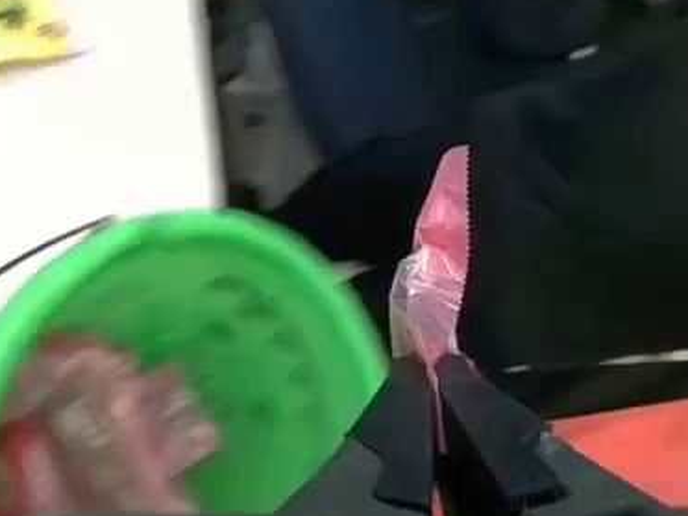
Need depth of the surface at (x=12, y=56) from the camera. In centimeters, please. 28.8
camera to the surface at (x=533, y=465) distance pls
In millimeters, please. 64
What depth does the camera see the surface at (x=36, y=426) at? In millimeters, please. 251
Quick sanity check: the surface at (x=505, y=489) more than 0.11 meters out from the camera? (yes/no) No
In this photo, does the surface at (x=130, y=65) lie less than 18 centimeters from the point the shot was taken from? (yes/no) No
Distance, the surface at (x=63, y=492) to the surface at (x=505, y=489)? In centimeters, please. 23.7
